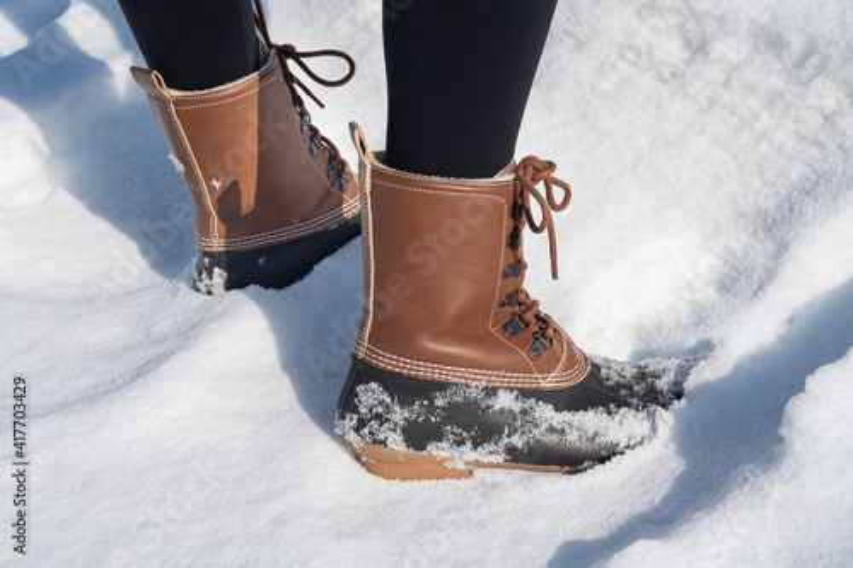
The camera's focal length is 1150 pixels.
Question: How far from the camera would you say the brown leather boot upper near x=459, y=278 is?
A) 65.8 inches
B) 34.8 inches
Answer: B

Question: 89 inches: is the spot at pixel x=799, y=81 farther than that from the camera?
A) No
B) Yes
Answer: A

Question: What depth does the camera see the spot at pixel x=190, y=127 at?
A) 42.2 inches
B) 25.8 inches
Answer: A

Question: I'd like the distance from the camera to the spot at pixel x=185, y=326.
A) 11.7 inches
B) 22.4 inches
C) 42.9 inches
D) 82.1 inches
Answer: C

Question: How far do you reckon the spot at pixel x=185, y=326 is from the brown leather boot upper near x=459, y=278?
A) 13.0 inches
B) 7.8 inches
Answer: A

